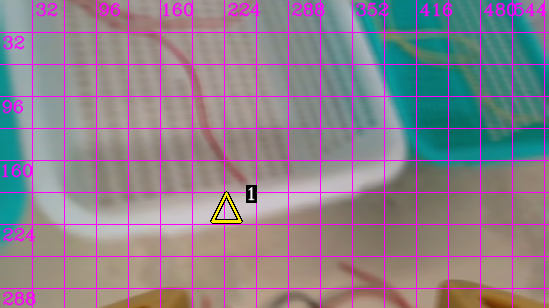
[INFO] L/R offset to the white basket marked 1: left by 5 centimeters
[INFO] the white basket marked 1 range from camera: 29 centimeters
